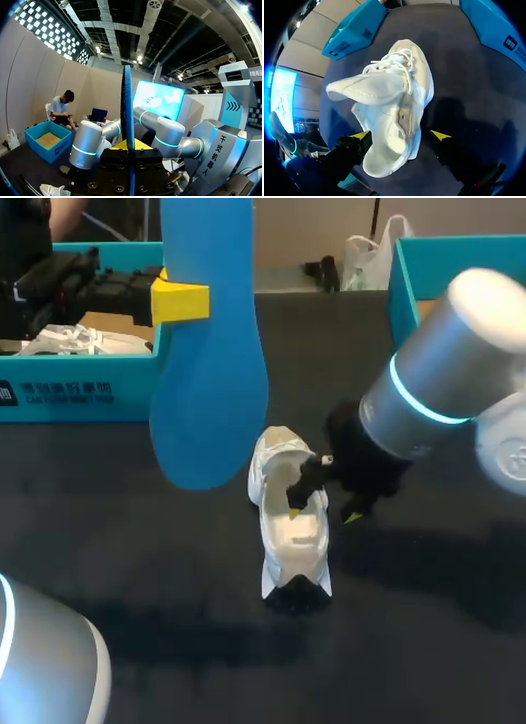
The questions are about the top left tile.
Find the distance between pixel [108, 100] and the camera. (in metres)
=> The depth of pixel [108, 100] is 2.50 meters.
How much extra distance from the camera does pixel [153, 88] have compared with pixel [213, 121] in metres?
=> Along the depth axis, pixel [153, 88] lies beyond pixel [213, 121] by 1.57 meters.
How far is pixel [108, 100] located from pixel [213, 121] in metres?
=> Measured point to point, pixel [108, 100] and pixel [213, 121] are 2.37 meters apart.
